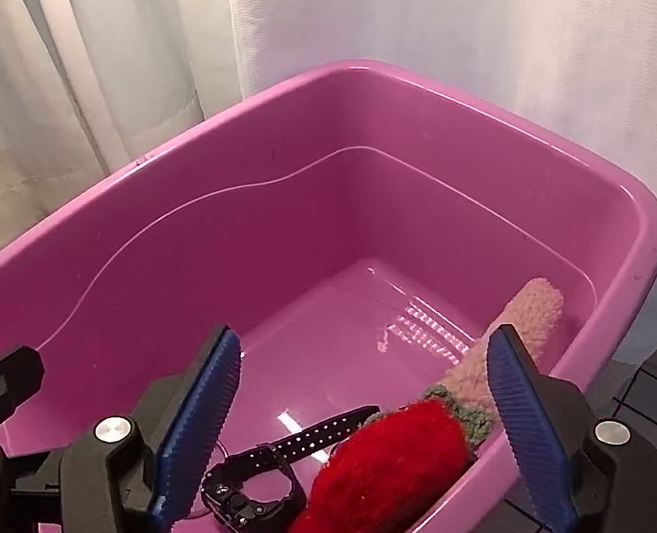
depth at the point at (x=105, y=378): 313 millimeters
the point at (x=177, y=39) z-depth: 488 millimeters
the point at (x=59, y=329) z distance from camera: 273 millimeters
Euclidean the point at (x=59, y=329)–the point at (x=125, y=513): 250 millimeters
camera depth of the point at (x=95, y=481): 67 millimeters
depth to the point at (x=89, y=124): 444 millimeters
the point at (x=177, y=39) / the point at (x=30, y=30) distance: 179 millimeters
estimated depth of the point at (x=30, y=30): 357 millimeters
